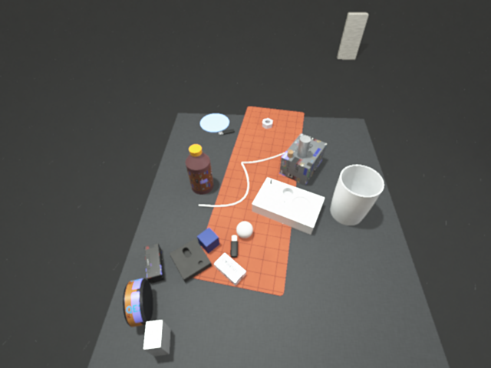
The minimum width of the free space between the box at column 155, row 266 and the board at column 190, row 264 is 2.0 cm.
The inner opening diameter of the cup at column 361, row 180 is 9.2 cm.
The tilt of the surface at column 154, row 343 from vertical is 89 deg.
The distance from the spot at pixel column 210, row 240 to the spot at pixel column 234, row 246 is 5.9 cm.
